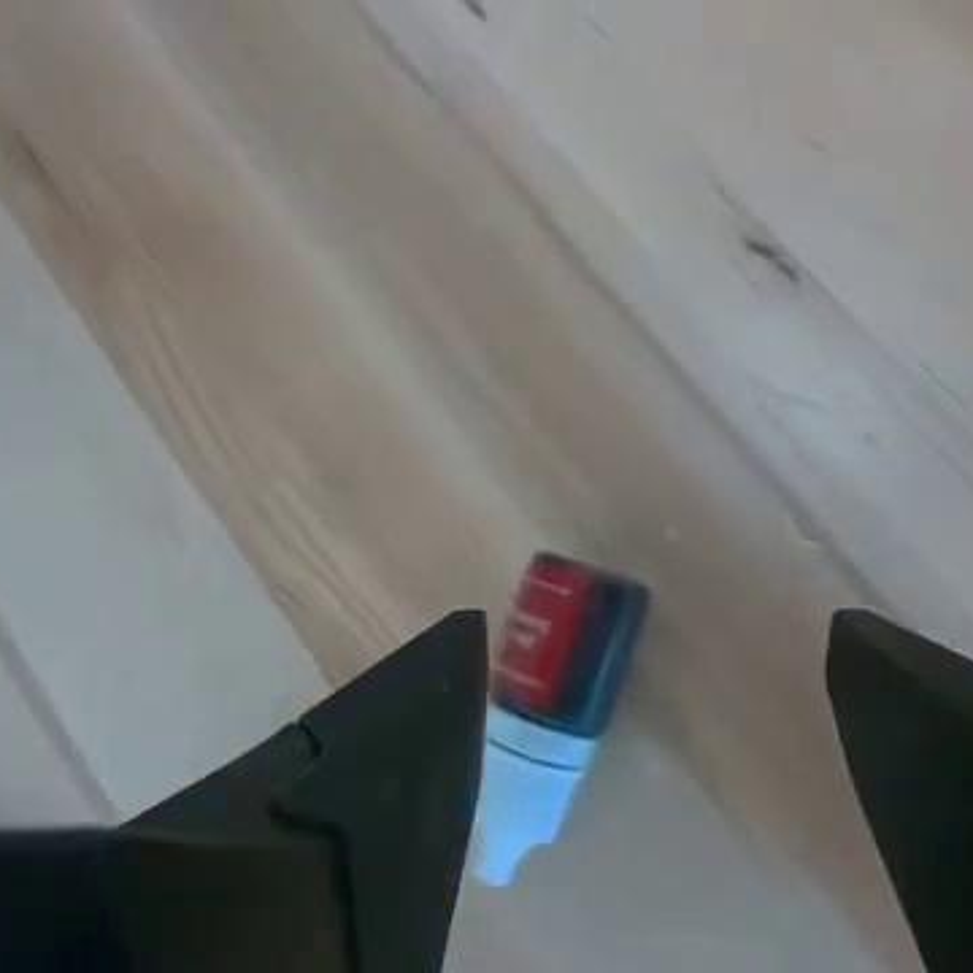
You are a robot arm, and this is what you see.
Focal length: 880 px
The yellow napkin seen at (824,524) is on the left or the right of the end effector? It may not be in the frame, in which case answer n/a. n/a
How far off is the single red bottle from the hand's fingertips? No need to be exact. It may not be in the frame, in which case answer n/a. Roughly 2 centimetres.
